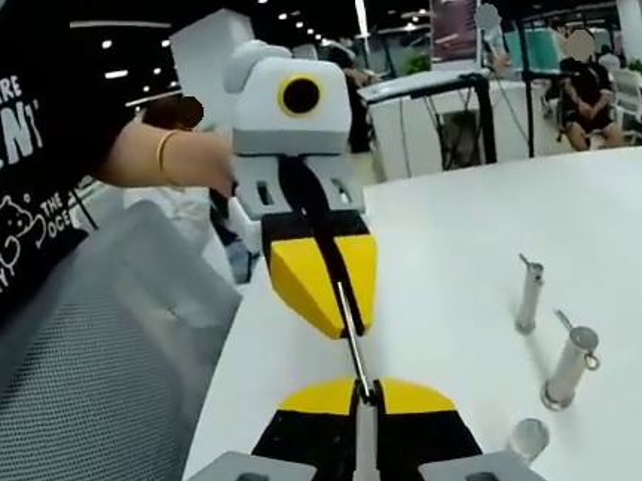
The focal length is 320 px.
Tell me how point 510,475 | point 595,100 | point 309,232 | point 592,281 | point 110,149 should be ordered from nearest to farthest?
point 510,475, point 309,232, point 592,281, point 110,149, point 595,100

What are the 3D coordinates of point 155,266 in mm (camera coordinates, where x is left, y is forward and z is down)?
(181, 307, 28)

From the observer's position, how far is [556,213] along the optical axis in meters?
0.33

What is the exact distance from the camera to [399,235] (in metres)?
0.39

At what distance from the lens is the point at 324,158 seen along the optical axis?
0.669ft

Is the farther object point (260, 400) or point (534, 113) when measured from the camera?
point (534, 113)

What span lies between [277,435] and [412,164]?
2096mm

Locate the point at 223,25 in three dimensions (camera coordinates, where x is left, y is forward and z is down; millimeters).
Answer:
(1321, 3202, -2725)

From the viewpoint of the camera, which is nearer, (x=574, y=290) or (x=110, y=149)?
(x=574, y=290)

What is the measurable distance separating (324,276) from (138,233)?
27.1 cm

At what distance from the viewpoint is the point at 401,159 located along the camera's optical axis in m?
2.01

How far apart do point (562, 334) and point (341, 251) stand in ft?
0.67

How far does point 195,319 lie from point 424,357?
242 millimetres

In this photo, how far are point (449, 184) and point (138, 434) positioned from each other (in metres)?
0.54

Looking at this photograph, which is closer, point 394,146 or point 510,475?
point 510,475

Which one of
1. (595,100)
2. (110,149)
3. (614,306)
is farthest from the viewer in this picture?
(595,100)

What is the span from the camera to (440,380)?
0.659 feet

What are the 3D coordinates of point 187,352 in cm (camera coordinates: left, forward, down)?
(14.2, 29.6, 11.7)

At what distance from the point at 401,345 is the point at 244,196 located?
0.568ft

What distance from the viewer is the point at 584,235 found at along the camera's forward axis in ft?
0.90

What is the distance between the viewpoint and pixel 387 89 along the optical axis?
560mm

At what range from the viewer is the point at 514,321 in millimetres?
221

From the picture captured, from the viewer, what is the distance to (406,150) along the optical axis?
1.96m
